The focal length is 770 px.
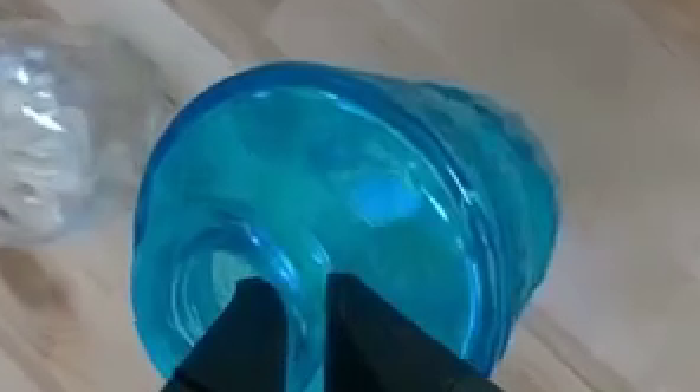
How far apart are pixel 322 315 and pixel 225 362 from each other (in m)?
0.022

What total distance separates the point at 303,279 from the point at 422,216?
20mm

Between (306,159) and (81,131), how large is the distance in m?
0.116

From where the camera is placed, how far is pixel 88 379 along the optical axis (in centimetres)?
27.1

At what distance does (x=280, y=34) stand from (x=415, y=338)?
0.562 ft

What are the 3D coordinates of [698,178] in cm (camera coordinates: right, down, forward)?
(9.7, -0.5, 23.4)

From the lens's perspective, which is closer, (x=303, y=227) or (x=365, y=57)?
(x=303, y=227)

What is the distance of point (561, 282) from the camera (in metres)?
0.244

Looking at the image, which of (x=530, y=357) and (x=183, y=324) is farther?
(x=530, y=357)

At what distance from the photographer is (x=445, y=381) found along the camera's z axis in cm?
7.6

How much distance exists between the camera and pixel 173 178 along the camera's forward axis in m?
0.127

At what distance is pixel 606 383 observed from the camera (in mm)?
247

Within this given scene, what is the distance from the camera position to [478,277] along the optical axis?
117mm

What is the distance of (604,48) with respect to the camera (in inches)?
9.07

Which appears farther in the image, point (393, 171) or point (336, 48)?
point (336, 48)

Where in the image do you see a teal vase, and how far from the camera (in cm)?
(344, 237), 11.4 cm

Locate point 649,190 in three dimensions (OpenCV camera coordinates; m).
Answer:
(0.084, -0.002, 0.236)

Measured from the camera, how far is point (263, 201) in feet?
0.387
